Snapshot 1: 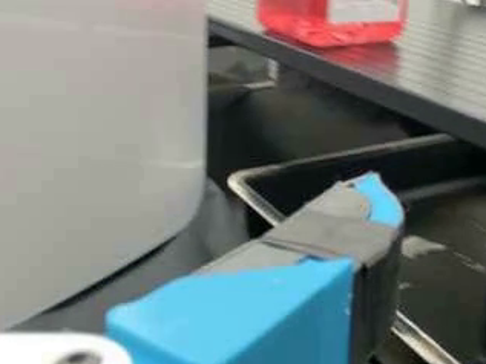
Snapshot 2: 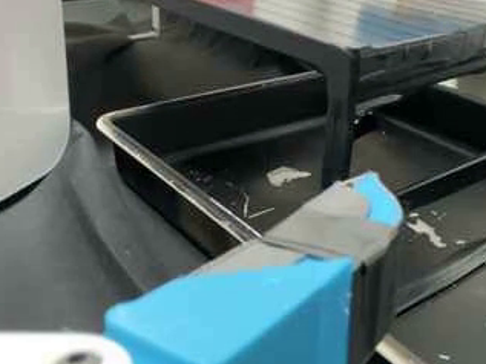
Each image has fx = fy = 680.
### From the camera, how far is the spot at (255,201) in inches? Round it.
Somewhere near 18 inches.

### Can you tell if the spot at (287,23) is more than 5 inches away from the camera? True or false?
True

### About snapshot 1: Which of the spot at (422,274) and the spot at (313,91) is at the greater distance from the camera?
The spot at (313,91) is further away.

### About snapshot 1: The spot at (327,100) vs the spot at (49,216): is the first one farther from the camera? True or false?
True

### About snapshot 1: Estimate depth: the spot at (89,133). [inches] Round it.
The depth is 15 inches.

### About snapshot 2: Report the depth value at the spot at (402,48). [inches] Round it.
Estimated at 11 inches.

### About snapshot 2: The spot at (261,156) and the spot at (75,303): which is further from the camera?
I'd go with the spot at (261,156).

